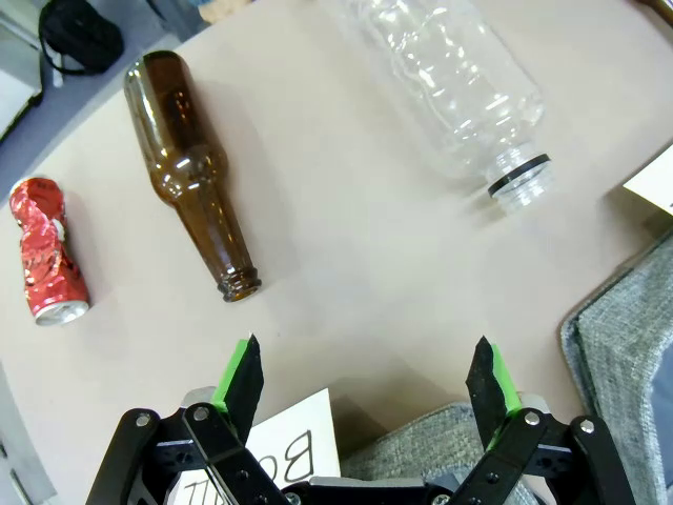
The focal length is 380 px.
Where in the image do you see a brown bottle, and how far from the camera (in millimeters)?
(190, 169), 227 millimeters

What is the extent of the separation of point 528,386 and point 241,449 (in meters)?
0.20

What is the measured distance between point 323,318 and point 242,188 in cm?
11.0

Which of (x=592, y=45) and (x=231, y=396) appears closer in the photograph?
(x=231, y=396)

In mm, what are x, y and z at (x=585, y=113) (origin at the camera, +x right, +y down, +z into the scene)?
(184, -121, 231)

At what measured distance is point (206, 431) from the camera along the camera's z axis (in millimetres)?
85

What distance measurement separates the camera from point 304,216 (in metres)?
0.25

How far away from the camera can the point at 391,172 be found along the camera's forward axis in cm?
24.9

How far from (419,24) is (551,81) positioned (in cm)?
11.1

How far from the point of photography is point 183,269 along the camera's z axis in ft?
0.87

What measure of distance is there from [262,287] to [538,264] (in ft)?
0.61

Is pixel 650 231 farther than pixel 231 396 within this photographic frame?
Yes

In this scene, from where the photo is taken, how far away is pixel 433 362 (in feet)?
0.76

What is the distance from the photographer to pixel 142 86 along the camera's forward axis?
8.96 inches

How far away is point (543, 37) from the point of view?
0.790 feet

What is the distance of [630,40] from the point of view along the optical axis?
229mm

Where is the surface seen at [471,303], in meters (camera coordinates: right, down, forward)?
(0.081, 0.020, 0.232)
